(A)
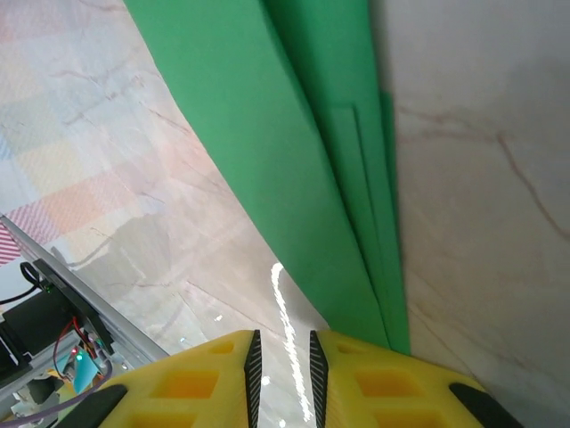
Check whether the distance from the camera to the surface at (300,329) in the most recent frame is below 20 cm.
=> yes
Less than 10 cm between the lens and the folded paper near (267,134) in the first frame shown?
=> yes
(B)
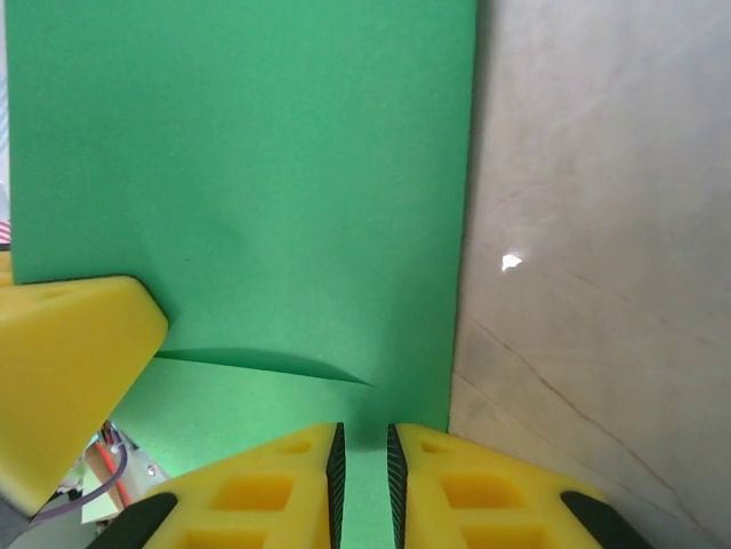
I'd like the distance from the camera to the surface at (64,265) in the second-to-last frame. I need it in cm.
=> about 36.2 cm
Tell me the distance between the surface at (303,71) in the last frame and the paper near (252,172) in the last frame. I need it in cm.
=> about 1.9 cm
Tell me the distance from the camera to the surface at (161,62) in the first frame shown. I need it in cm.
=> about 7.7 cm
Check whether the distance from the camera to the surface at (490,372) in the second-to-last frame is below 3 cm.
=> no
